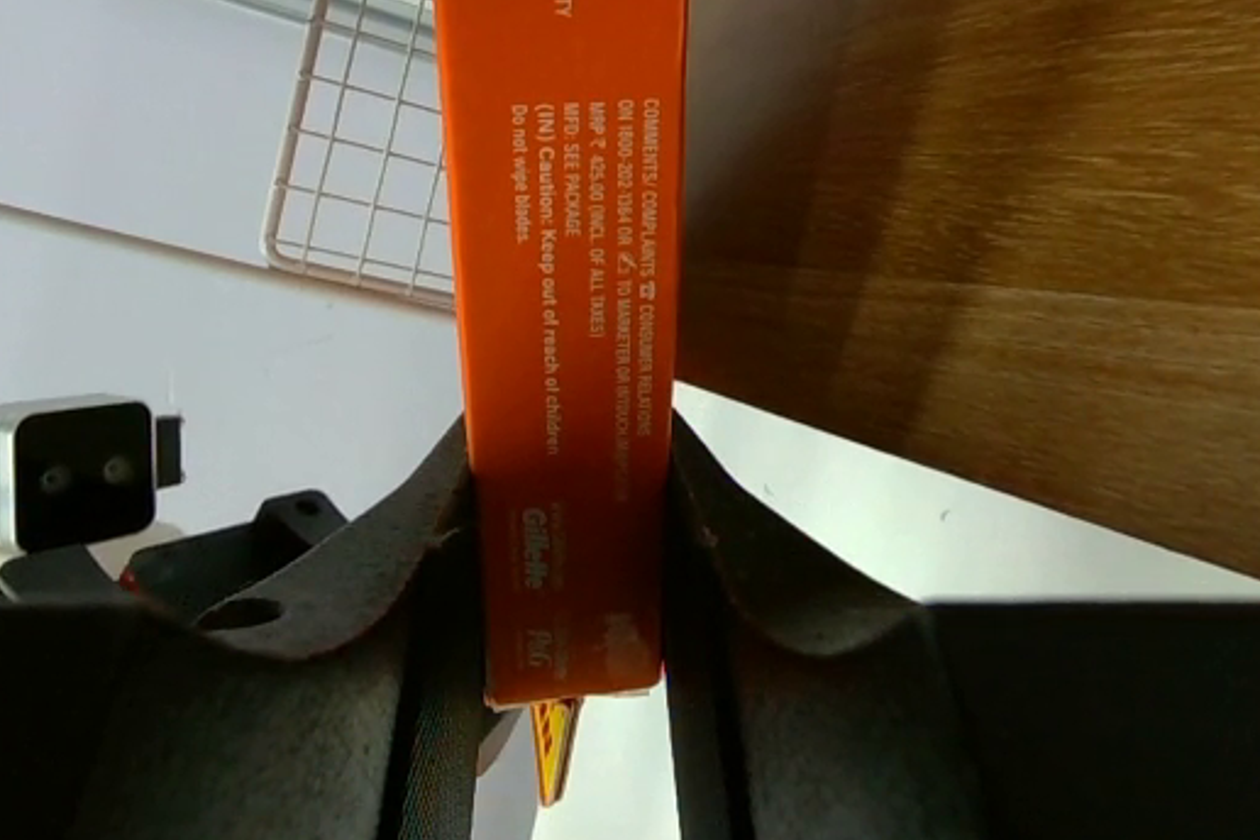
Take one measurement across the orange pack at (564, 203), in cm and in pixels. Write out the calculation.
Real span ≈ 2.4 cm
Endpoints: (450, 203), (680, 203)
Apparent span = 680 − 450 = 230 px
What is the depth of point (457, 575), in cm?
9.2
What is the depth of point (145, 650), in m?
0.036
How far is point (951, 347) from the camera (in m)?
0.113
